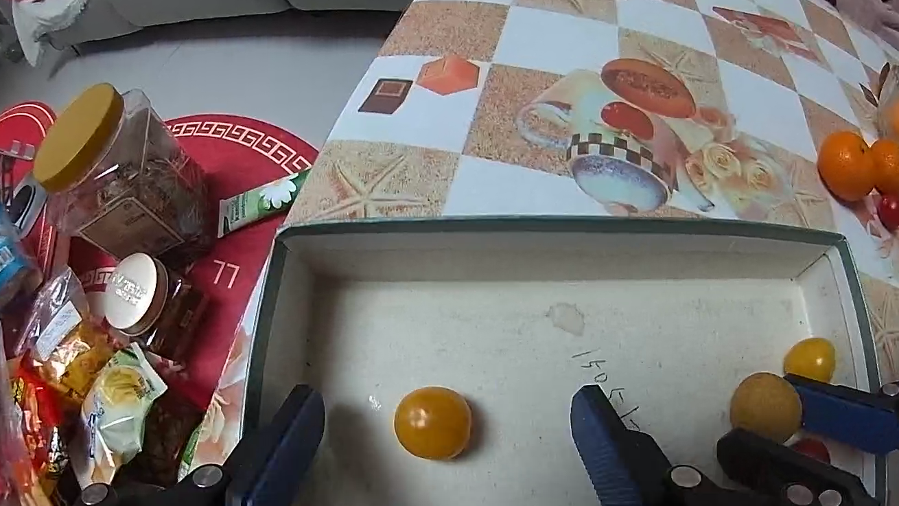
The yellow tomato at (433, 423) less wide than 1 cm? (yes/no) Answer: no
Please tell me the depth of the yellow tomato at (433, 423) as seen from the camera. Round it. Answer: 11 cm
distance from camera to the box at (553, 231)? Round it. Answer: 12 cm
